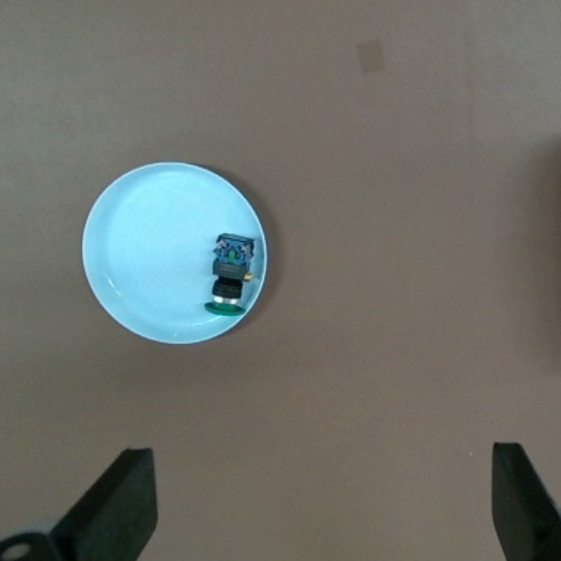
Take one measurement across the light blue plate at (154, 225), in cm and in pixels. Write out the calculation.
Actual size ≈ 18.3 cm
Edge pixels: (174, 163), (174, 342)
Size in pixels = 342 - 163 = 179 px
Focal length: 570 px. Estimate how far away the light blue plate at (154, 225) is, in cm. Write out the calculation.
Distance from the camera = focal length * actual size / size in pixels = 570 * 18.3 / 179 = 58.3 cm
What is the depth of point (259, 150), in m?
0.568
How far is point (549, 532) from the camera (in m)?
0.110
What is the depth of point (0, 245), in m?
0.582
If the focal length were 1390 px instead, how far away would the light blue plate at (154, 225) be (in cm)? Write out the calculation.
Distance from the camera = focal length * actual size / size in pixels = 1390 * 18.3 / 179 = 142.1 cm
